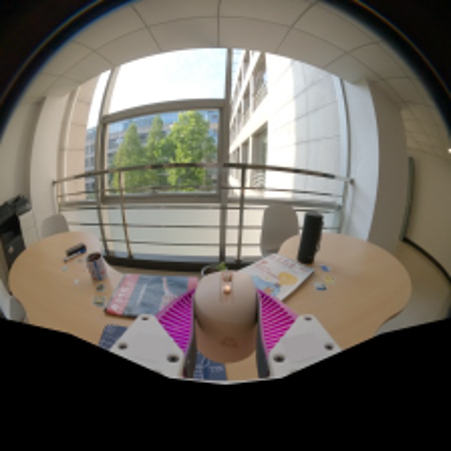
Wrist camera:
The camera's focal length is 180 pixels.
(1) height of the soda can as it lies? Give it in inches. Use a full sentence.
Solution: In this pose, the height of the soda can is 3.2 inches.
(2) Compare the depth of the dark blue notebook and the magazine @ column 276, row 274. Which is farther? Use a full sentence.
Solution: In terms of distance to the camera, between the dark blue notebook and the magazine @ column 276, row 274 the larger belongs to the magazine.
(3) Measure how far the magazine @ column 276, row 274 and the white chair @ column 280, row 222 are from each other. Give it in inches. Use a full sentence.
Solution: As the crow flies, the magazine @ column 276, row 274 to the white chair @ column 280, row 222 is 36.3 inches.
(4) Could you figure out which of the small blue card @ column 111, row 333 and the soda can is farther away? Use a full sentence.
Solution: Between the small blue card @ column 111, row 333 and the soda can, the object deeper in the scene is the soda can.
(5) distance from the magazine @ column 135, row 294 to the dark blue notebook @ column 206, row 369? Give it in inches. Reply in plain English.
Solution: Straight-line distance, the magazine @ column 135, row 294 to the dark blue notebook @ column 206, row 369: 12.8 inches.
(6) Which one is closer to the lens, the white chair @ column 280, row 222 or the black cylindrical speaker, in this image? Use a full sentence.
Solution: Of the white chair @ column 280, row 222 and the black cylindrical speaker, the one in front from the camera's view is the black cylindrical speaker.
